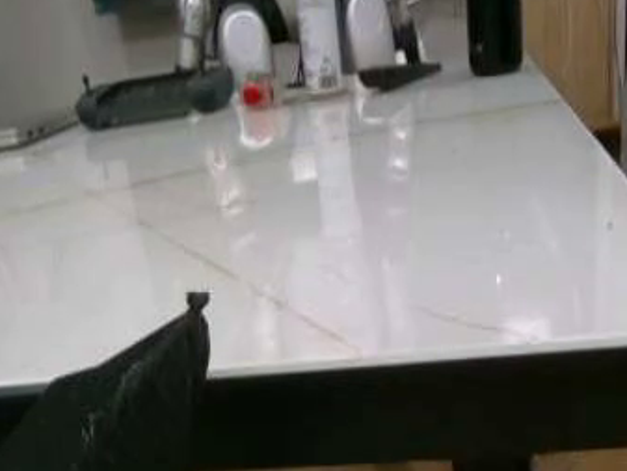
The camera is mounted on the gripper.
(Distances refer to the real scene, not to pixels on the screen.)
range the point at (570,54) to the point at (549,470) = 124.8 centimetres.
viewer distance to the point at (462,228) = 33.4 centimetres.
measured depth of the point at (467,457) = 24.2 centimetres.
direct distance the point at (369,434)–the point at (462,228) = 12.6 centimetres.
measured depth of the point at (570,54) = 211.9 centimetres.
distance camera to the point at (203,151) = 64.0 centimetres.
